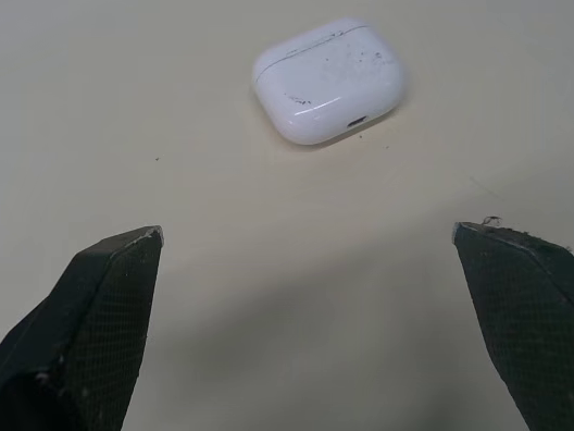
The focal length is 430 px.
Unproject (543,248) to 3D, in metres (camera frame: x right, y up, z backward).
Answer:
(0.044, -0.006, -0.074)

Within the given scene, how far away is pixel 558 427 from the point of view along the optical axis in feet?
0.218

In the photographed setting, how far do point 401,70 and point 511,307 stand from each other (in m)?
0.092

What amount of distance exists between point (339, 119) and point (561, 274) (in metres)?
0.085

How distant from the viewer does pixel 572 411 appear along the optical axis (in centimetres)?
6.3

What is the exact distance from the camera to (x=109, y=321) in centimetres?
6.8

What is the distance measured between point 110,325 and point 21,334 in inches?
0.51

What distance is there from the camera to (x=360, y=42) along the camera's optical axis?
14.4 centimetres

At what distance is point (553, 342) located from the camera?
67 millimetres

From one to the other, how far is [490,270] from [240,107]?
0.353 ft

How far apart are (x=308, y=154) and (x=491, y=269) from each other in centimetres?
7.9

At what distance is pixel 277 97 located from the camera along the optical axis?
0.459ft

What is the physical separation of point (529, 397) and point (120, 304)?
0.072 metres

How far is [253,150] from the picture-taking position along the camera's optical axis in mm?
151

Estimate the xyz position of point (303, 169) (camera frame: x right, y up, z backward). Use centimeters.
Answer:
(0.6, 1.6, -14.5)

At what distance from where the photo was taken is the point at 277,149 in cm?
15.0

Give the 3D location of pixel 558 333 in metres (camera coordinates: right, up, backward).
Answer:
(0.042, -0.018, -0.066)

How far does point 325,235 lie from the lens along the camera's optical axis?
0.434ft
